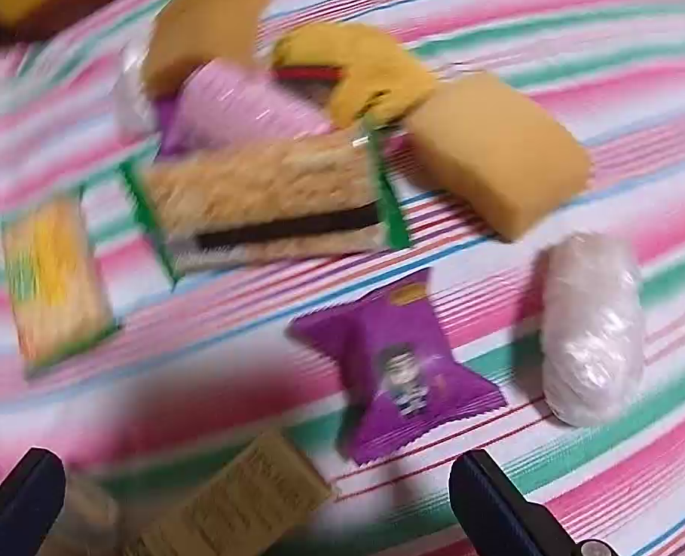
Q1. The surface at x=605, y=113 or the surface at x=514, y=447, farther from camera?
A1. the surface at x=605, y=113

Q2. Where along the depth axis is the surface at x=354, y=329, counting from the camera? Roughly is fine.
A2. 161 millimetres

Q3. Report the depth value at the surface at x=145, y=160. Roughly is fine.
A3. 243 millimetres

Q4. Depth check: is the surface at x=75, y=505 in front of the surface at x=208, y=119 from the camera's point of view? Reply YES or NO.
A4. YES

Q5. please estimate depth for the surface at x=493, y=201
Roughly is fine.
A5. 178 millimetres

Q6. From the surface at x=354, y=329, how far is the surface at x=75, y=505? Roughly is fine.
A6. 125 millimetres

